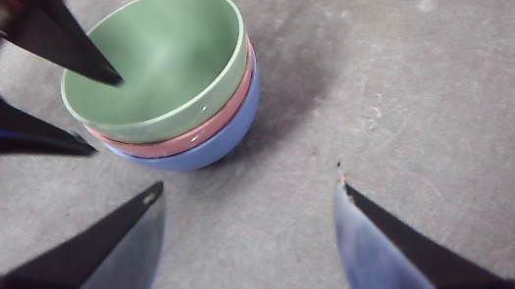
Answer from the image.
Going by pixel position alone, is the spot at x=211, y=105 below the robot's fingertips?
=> No.
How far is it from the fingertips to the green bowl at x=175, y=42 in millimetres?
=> 307 mm.
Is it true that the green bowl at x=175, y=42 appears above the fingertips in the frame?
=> Yes.
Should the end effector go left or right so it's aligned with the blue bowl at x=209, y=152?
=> Left.
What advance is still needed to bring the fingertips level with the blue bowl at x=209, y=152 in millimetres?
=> 195 mm.
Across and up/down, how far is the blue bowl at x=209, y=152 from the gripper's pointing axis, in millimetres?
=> Left 32 mm, down 86 mm.
